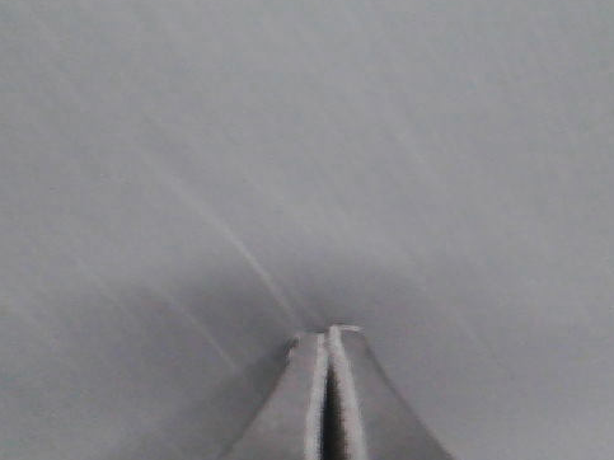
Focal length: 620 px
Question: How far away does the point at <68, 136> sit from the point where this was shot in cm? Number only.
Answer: 9.7

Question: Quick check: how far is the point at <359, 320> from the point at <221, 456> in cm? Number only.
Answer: 4.7

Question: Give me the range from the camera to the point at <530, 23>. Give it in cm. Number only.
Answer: 10.3

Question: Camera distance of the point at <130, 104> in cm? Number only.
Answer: 9.7

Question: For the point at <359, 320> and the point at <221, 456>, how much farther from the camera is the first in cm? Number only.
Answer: 4.1

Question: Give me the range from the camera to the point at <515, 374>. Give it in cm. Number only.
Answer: 12.5

